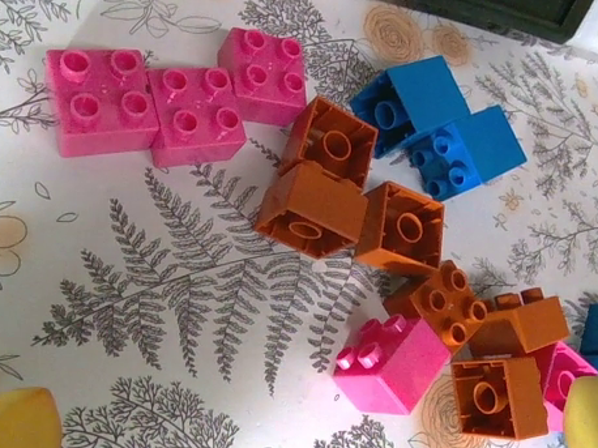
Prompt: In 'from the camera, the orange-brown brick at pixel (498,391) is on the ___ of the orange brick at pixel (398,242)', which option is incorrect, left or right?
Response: left

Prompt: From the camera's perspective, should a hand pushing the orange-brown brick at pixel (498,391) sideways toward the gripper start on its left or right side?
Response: right

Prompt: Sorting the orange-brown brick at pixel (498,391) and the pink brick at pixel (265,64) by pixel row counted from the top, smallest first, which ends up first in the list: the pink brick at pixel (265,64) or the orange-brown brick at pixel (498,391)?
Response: the pink brick

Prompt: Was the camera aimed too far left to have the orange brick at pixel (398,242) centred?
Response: yes

